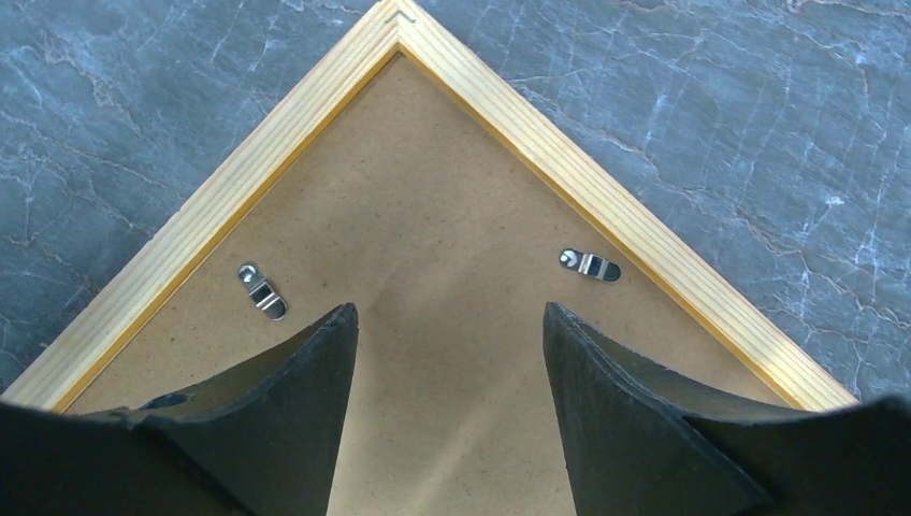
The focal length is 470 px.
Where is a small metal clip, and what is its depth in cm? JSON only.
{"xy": [270, 303], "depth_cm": 16.0}
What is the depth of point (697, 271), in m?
0.163
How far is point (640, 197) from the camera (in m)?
0.180
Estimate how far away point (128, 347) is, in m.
0.158
